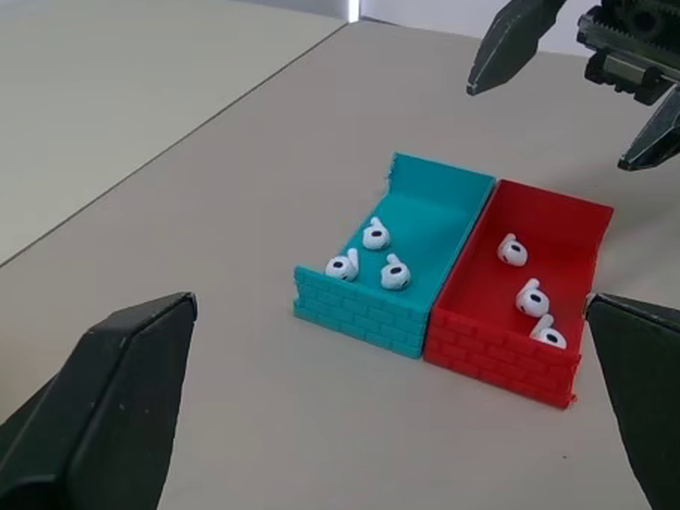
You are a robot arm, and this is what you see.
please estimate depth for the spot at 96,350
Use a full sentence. Judging by eye, the spot at 96,350 is 7.3 centimeters from the camera.
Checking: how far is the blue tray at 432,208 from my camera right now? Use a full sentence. The camera is separated from the blue tray at 432,208 by 38.8 centimeters.
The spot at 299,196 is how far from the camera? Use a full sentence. Measured from the camera, the spot at 299,196 is 40.0 centimeters away.
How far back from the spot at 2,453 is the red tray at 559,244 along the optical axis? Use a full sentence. From the camera, the red tray at 559,244 is more distant than the spot at 2,453 by 30.6 centimeters.
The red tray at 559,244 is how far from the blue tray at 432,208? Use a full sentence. The direct distance between the blue tray at 432,208 and the red tray at 559,244 works out to 8.2 centimeters.
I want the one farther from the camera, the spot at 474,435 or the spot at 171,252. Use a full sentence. In this photo, of the spot at 474,435 and the spot at 171,252, the more distant one is the spot at 171,252.
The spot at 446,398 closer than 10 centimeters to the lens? No.
